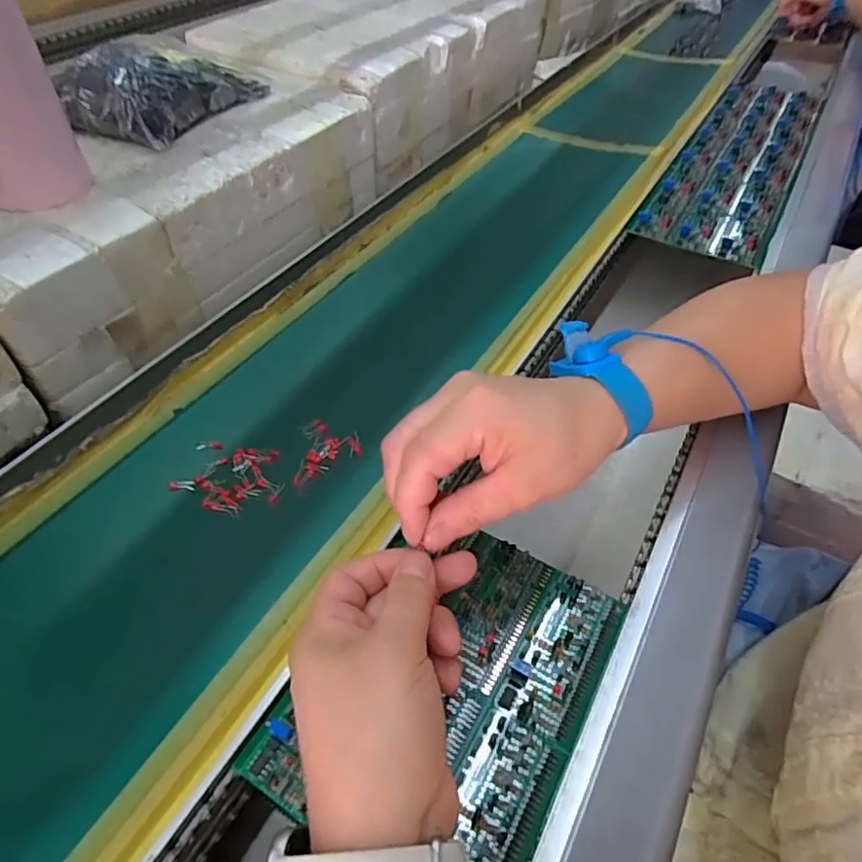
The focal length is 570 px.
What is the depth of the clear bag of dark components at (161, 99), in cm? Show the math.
Endpoints: (52, 77), (269, 91)
True span: about 21.4 cm
Span in pixels = sqrt((269 - 52)^2 + (91 - 77)^2) = 217 px
Depth = focal length * true span / span in pixels = 570 * 21.4 / 217 = 56.2 cm
